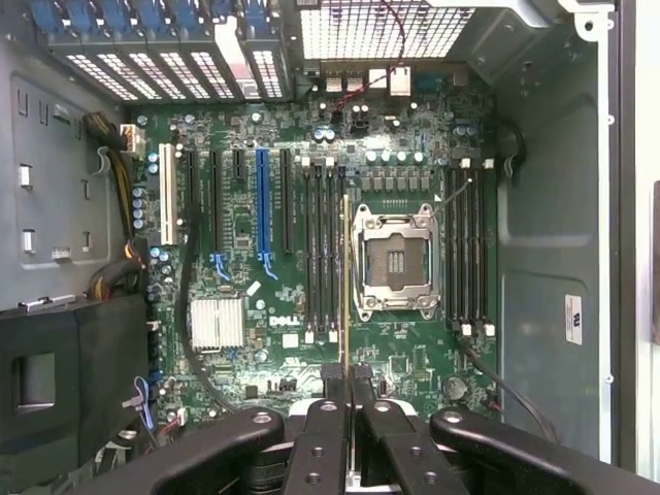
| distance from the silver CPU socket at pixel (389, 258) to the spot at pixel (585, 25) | 0.210 meters |
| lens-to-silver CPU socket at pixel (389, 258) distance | 0.359 meters |
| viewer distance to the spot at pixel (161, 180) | 0.343 meters |
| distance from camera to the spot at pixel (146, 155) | 0.357 meters |
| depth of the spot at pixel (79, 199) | 0.291 meters |
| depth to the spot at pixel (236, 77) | 0.304 meters |
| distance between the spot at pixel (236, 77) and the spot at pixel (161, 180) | 0.109 meters |
